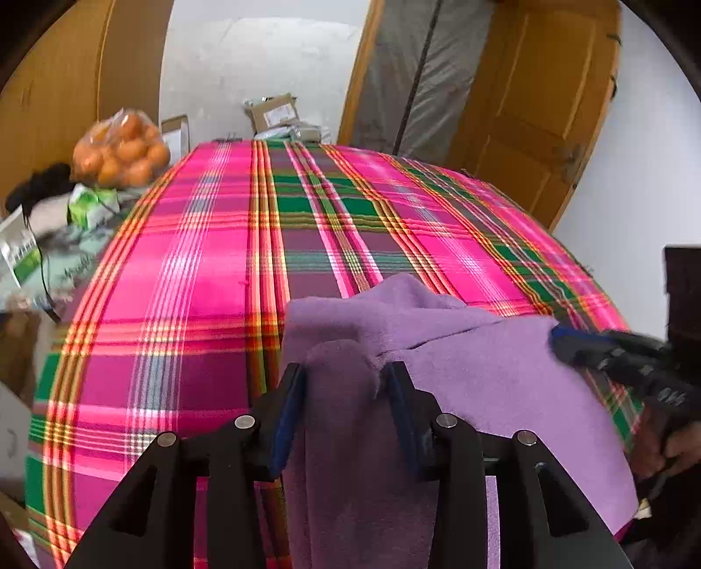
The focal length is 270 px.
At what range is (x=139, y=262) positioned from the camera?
0.172 metres

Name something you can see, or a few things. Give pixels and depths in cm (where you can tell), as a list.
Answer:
- purple garment [504,377]
- pink-and-green plaid-covered bed [210,272]: 18.2 cm

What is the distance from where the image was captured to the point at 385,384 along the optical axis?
4.25 inches

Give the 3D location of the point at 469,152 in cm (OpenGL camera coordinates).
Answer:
(74.7, 92.6, -137.7)

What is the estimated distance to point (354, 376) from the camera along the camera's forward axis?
10.9cm

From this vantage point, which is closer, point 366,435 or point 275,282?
point 366,435

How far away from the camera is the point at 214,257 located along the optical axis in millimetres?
193

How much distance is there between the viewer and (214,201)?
25.5 centimetres

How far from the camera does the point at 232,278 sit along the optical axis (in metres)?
0.182

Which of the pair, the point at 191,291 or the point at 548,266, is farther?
the point at 548,266

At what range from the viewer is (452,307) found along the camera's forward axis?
0.522ft

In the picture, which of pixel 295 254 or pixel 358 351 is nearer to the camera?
pixel 358 351

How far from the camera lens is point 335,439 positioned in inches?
3.81

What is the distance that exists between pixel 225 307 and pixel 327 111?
1.314 meters

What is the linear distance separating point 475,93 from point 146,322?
6.498 ft

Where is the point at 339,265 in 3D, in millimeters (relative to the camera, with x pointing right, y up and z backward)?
(-8, 28, -217)

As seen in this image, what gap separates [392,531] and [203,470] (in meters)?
0.069

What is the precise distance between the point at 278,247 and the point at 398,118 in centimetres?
165.6
